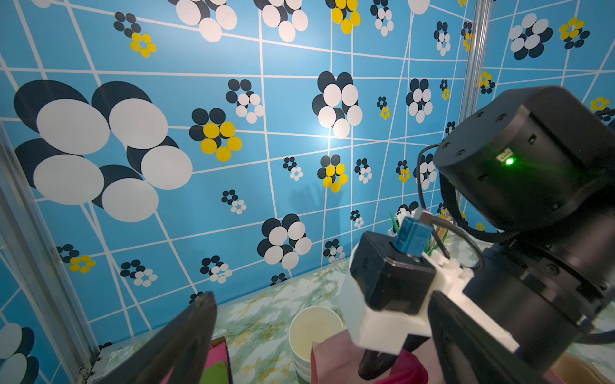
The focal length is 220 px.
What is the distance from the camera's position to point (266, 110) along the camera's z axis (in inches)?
20.74

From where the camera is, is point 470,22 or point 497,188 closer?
point 497,188

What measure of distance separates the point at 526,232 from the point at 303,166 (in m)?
0.512

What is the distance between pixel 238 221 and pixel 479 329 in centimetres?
57.6

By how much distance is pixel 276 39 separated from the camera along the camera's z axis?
48.1cm

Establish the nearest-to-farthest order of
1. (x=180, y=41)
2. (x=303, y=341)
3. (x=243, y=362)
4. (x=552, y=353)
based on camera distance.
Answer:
(x=552, y=353) → (x=303, y=341) → (x=180, y=41) → (x=243, y=362)

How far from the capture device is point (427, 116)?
0.738 m

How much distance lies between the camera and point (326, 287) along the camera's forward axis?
630 mm

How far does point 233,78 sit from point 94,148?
0.295 meters

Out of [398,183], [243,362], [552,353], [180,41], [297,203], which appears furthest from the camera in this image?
[398,183]

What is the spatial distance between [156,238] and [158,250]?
3.0cm

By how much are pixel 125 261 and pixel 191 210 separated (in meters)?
0.172

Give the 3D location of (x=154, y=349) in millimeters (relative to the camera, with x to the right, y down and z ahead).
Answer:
(-45, 43, 68)

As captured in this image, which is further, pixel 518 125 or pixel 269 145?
pixel 269 145

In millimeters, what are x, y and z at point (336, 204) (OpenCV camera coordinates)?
(98, 35, 708)

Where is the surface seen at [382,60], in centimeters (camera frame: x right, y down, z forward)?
(21.8, -35.6, 60.0)

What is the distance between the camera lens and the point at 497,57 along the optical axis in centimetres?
69.5

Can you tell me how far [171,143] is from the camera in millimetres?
477

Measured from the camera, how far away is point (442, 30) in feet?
2.132

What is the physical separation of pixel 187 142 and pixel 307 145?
0.291 metres

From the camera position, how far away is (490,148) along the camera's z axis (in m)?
0.114

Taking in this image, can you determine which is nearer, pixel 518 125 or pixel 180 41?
pixel 518 125

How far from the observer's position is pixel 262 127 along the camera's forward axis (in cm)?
53.6
